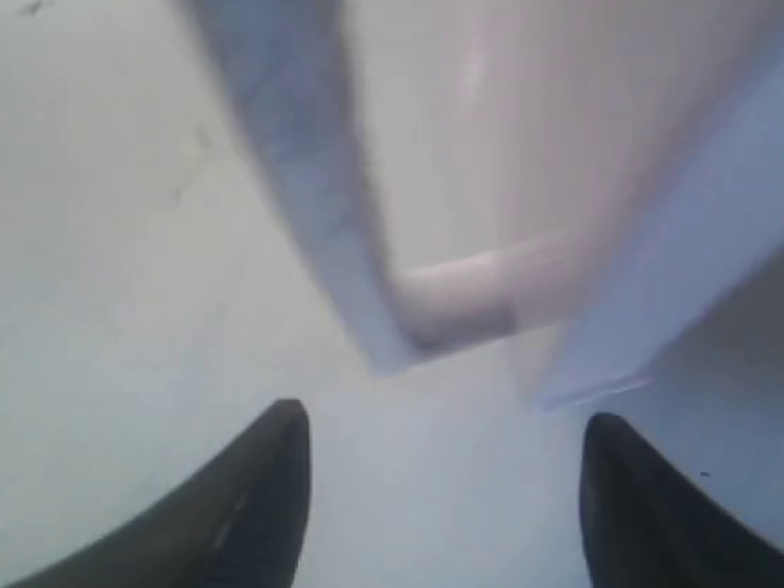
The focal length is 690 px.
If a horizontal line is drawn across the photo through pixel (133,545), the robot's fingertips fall above it.
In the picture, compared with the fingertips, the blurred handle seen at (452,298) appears higher.
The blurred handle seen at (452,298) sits 0.103 metres from the gripper's fingertips.
